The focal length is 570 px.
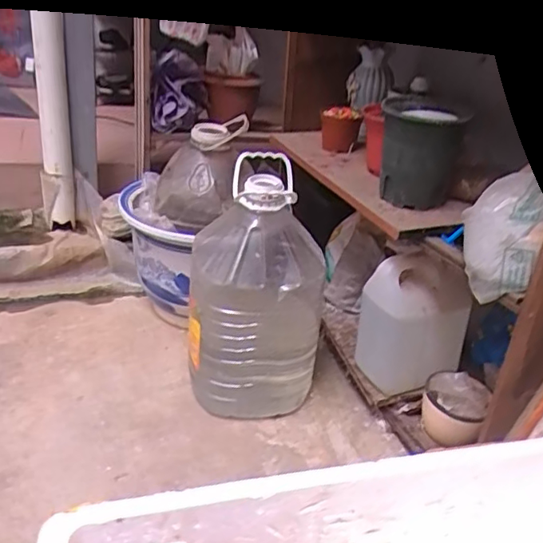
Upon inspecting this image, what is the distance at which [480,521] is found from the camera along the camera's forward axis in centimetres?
75.4

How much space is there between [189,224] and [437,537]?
79.9 centimetres

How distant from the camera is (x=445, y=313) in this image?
1062mm

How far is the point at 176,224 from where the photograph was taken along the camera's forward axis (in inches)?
49.95

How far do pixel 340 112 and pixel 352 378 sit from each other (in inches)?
23.25

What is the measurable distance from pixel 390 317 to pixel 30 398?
758 millimetres

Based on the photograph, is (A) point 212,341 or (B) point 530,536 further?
(A) point 212,341

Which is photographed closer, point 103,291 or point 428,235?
point 428,235

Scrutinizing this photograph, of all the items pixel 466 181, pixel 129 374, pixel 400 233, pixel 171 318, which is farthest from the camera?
pixel 171 318

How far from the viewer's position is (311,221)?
4.614 ft

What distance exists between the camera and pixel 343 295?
1.341 metres

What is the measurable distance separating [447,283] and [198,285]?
480 millimetres

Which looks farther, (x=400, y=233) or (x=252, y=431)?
(x=252, y=431)

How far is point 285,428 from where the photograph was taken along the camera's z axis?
3.854ft

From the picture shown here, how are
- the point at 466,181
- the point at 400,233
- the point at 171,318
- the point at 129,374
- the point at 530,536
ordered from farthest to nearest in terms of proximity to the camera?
the point at 171,318, the point at 129,374, the point at 466,181, the point at 400,233, the point at 530,536

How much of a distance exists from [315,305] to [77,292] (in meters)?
0.782

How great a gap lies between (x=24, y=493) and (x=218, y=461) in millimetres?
342

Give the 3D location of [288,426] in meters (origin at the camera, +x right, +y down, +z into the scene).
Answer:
(0.036, 0.322, 1.179)

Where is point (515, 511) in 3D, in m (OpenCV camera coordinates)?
(0.316, 0.311, 0.739)

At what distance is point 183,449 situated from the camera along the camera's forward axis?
3.620 feet

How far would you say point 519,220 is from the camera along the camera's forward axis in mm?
784

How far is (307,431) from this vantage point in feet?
3.827

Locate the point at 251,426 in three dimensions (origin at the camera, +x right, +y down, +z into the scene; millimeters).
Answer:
(-42, 318, 1171)
